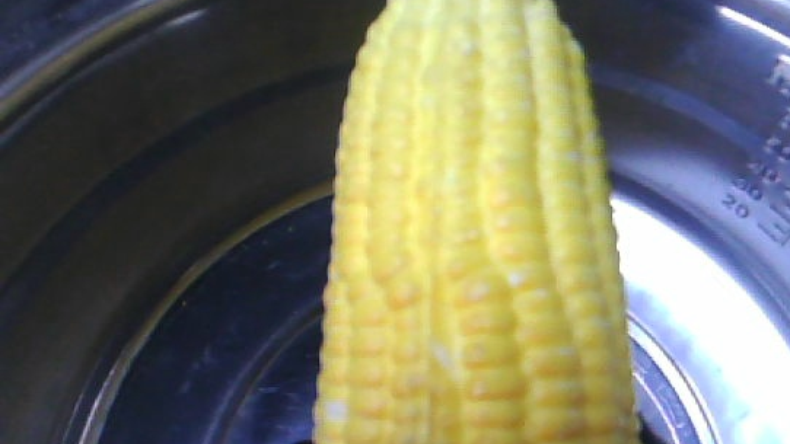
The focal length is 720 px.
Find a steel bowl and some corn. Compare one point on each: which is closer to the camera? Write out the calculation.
Steel bowl: pixel (771, 341), depth ≈ 17.1 cm
Corn: pixel (474, 355), depth ≈ 8.5 cm
Depths: 8.5 < 17.1
Answer: corn
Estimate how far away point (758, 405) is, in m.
0.173
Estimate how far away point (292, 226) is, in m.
0.184
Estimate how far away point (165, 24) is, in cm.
13.5
